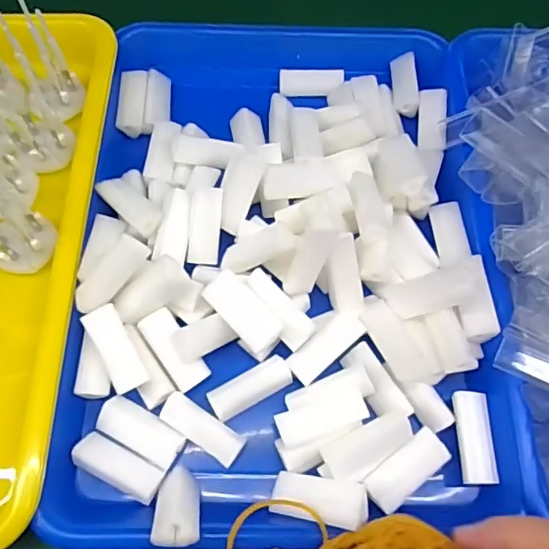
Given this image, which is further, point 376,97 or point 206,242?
point 376,97

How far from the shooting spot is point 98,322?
11.21 inches

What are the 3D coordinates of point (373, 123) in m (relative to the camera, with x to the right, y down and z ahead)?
(0.067, -0.102, 0.363)

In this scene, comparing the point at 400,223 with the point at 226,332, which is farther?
the point at 400,223

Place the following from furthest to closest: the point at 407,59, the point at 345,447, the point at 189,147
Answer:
the point at 407,59, the point at 189,147, the point at 345,447

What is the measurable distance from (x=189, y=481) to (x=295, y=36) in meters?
0.309

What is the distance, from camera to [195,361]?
294 millimetres

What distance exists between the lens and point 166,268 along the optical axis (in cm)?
28.2

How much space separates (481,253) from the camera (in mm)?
313

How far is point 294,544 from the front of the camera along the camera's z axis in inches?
10.51

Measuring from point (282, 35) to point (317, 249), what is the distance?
0.195 metres

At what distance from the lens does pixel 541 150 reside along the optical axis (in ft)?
1.040

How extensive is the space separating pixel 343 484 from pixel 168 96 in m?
0.277

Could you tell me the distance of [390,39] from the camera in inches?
15.33

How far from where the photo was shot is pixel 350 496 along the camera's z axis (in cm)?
26.4

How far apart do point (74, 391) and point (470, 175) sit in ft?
0.841

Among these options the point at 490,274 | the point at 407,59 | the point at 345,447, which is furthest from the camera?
the point at 407,59

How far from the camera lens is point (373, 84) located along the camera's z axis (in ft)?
1.234

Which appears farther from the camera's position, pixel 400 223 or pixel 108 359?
pixel 400 223

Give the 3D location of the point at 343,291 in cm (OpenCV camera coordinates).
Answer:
(3.9, 0.9, 30.8)

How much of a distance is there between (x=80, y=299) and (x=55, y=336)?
0.075 ft

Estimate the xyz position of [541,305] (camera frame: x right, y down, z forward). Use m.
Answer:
(0.143, 0.017, 0.292)

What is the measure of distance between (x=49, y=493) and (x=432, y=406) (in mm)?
196
